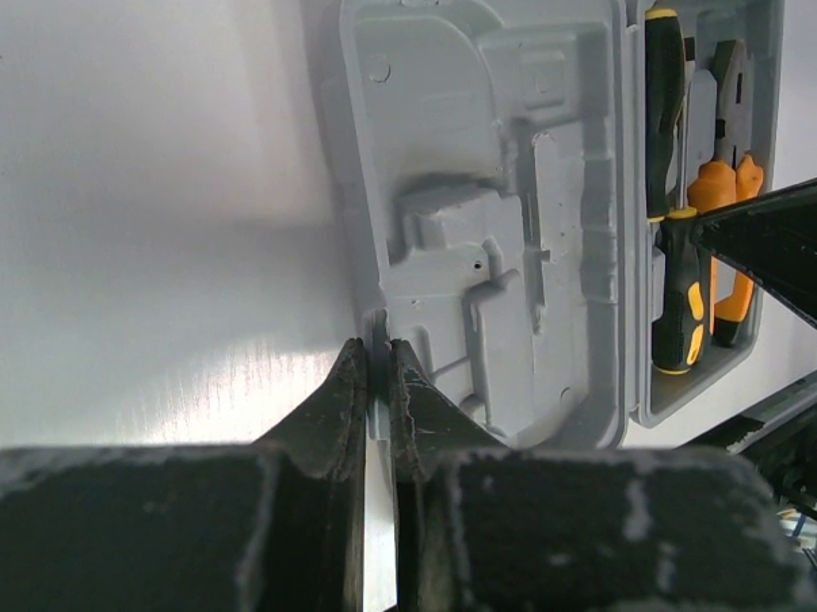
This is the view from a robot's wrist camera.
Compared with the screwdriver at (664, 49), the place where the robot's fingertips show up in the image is lower.
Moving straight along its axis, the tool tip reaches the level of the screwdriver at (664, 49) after 12 centimetres.
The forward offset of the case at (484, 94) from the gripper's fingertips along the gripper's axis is 8 centimetres.
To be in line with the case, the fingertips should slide 4 centimetres right.
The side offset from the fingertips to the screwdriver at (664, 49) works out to 11 centimetres right.
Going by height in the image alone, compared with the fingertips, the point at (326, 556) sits lower.
